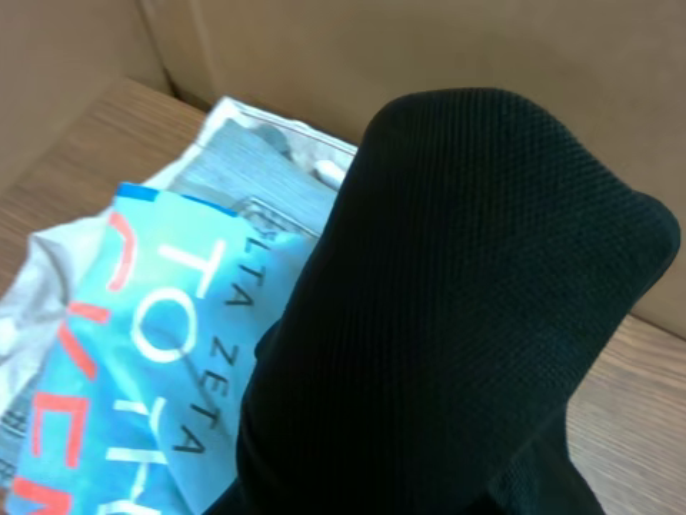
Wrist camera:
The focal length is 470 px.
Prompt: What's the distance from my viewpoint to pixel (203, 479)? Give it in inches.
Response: 8.1

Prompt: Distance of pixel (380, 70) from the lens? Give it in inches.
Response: 11.8

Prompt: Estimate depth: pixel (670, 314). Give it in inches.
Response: 13.4

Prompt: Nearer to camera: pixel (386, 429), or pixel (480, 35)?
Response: pixel (386, 429)

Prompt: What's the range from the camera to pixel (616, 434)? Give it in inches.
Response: 13.0

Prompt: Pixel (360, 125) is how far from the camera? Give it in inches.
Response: 13.9

